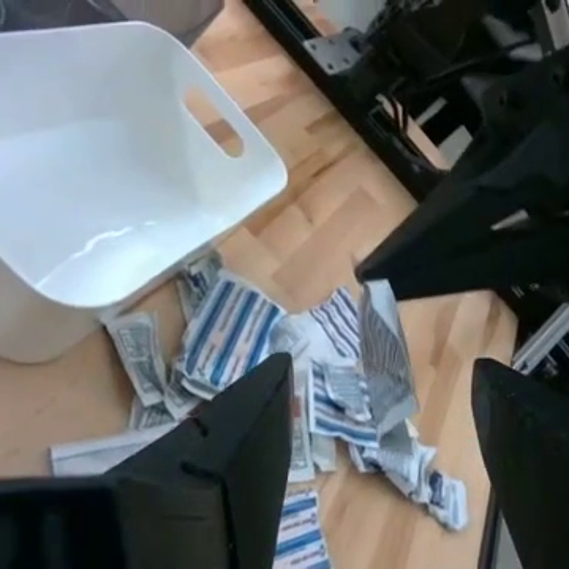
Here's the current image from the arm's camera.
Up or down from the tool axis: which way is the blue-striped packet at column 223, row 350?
Down.
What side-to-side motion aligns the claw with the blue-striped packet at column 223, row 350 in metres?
0.084 m left.
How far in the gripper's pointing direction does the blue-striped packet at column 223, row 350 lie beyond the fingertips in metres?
0.186 m.
